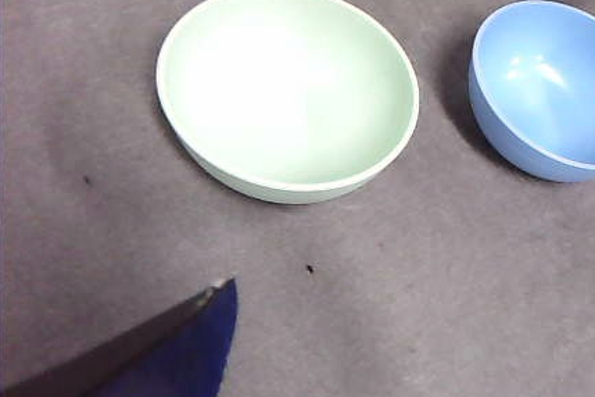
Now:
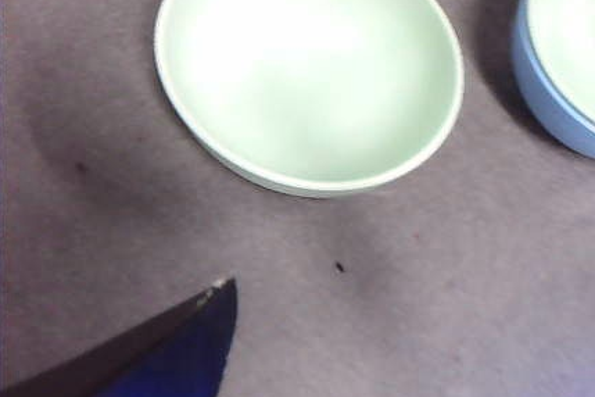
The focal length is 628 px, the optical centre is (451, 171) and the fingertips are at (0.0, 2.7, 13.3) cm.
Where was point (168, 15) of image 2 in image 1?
[168, 53]
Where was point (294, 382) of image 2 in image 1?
[264, 365]
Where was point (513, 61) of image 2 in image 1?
[470, 98]
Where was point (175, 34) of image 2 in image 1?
[173, 67]
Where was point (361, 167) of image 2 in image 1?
[332, 172]
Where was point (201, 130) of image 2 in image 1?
[194, 144]
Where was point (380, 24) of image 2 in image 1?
[353, 64]
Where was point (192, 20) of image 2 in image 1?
[189, 57]
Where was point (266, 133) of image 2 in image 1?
[251, 153]
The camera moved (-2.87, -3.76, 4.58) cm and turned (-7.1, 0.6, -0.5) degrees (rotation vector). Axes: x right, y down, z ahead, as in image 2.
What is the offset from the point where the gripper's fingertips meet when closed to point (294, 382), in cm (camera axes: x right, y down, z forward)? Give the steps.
Match in image 1: (264, 365)
Lens distortion: small
With the camera's turn undone = (264, 365) rotated by (7.1, -0.6, 0.5) degrees = (261, 281)
Shift in y = 281 − 382 = -101 px
Pixels from centre = 281 − 171 = 110 px
Depth = (focal length × move down − pixels from centre × move ahead) ÷ shift = (628 × (-3.76) − 110 × 4.58) ÷ (-101) = (-2361.28 − 503.8) ÷ (-101) = -2865.08 ÷ (-101) = 28.4 cm
Right of the camera = (x − centre x) × depth ÷ focal length = (294 − 451) × 28.4 ÷ 628 = -7.1 cm
Down from the camera = (y − centre y) × depth ÷ focal length = (382 − 171) × 28.4 ÷ 628 = 9.5 cm
From the fingertips = (right, down, depth) − fingertips = (-7.1, 9.5, 28.4) − (0.0, 2.7, 13.3) = (-7.1, 6.8, 15.1) cm
Between the fingers? no
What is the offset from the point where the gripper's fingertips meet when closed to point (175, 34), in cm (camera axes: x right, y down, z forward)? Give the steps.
Match in image 1: (173, 67)
Lens distortion: small
With the camera's turn undone = (173, 67) rotated by (7.1, -0.6, 0.5) degrees = (158, -18)
Shift in y = -18 − 34 = -52 px
Pixels from centre = -18 − 171 = -189 px
Depth = (focal length × move down − pixels from centre × move ahead) ÷ shift = (628 × (-3.76) − (-189) × 4.58) ÷ (-52) = (-2361.28 − (-865.62)) ÷ (-52) = -1495.66 ÷ (-52) = 28.8 cm
Right of the camera = (x − centre x) × depth ÷ focal length = (175 − 451) × 28.8 ÷ 628 = -12.7 cm
Down from the camera = (y − centre y) × depth ÷ focal length = (34 − 171) × 28.8 ÷ 628 = -6.3 cm
From the fingertips = (right, down, depth) − fingertips = (-12.7, -6.3, 28.8) − (0.0, 2.7, 13.3) = (-12.7, -9.0, 15.5) cm
Between the fingers? no
